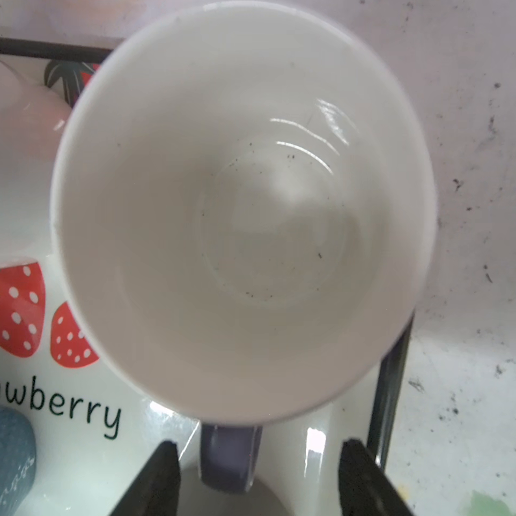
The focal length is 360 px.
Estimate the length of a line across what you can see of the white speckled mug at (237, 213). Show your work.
Actual size ≈ 8.4 cm
Opposite edges: (99, 348), (387, 69)
Size in the image = sqrt((387 - 99)^2 + (348 - 69)^2) = 401 px
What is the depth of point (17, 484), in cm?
17.3
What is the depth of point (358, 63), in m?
0.073
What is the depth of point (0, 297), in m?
0.189
